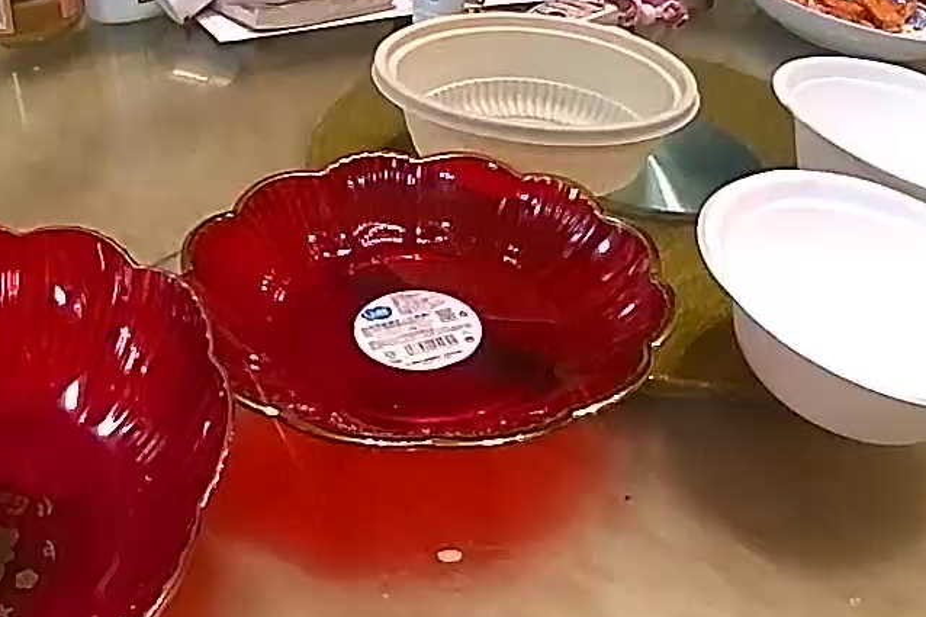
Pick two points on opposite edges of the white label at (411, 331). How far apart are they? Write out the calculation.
Actual size ≈ 4.4 cm
Endpoints: (354, 331), (482, 331)
Apparent size = 482 − 354 = 128 px
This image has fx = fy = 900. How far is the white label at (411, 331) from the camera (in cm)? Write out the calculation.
Distance = focal length × actual size / apparent size = 900 × 4.4 / 128 = 30.9 cm
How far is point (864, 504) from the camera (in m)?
0.308
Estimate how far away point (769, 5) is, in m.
0.600
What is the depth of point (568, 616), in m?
0.269
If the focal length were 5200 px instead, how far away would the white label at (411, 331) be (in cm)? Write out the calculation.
Distance = focal length × actual size / apparent size = 5200 × 4.4 / 128 = 178.8 cm
